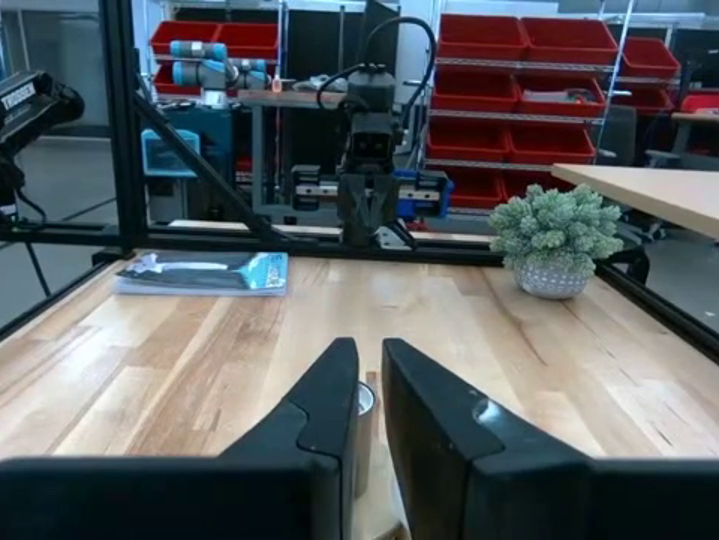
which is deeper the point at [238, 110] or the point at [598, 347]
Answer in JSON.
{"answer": "point at [238, 110]"}

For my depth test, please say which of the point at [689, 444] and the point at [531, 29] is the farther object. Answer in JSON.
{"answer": "point at [531, 29]"}

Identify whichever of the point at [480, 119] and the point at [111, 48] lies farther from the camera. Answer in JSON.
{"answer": "point at [480, 119]"}

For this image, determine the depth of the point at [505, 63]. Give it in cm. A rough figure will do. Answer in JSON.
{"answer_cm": 219}

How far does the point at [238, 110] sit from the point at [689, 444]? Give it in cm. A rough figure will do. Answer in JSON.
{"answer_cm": 228}

